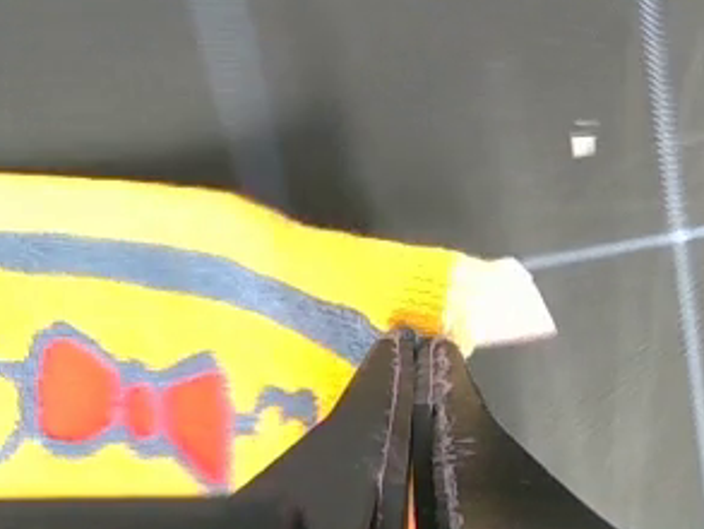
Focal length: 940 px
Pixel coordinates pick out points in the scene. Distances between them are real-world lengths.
A straight line from the point at (x=246, y=304) to the point at (x=198, y=383) would be twenty-four millimetres long.
The distance separating the point at (x=594, y=128) and the point at (x=32, y=140) is roughly one hundred forty-six millimetres.
The point at (x=104, y=167) lies at roughly two hundred fifty-three millimetres from the camera.
The point at (x=198, y=383) appears at a camera distance of two hundred forty-three millimetres.
A straight line from the point at (x=315, y=407) to the point at (x=568, y=229) would be eighty millimetres long.
The range from the camera to the point at (x=594, y=128) is two hundred thirty-six millimetres.
